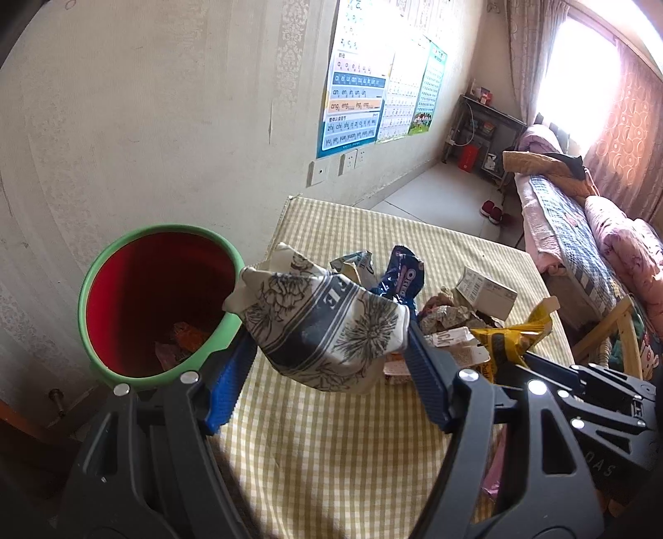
the checked tablecloth at <332, 435> depth estimate	8 inches
depth gap the green-rimmed red bin at <162, 299> vs point <469, 364>	7 inches
point <524, 148> behind point <211, 58> (depth)	47 inches
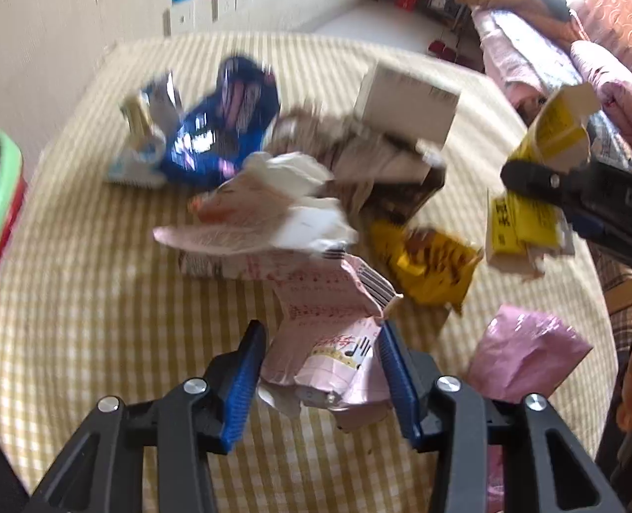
the pink bag at <522, 360> depth estimate	5 inches
depth gap the blue cookie wrapper at <220, 133> vs the yellow checked cloth at <78, 316>	2 inches
the yellow snack bag at <429, 260> behind the crumpled pink-and-white wrapper at <329, 336> (depth)	2 inches
